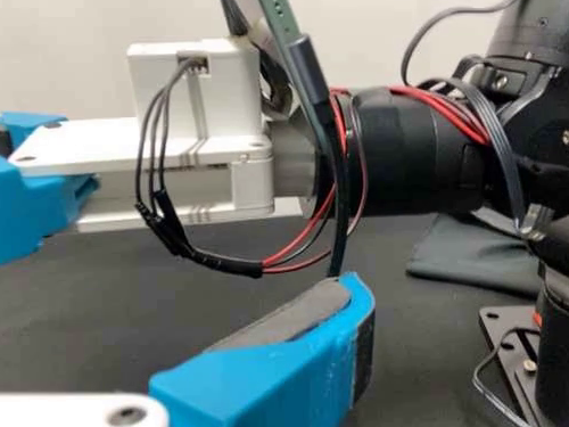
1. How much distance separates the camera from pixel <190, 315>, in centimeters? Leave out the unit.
53.2
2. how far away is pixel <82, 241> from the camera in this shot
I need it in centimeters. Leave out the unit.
77.9
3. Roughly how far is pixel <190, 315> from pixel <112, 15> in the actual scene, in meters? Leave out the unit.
0.426
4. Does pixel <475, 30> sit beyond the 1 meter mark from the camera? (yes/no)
No
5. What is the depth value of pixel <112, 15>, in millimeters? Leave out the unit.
697
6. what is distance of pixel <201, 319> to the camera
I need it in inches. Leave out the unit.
20.6
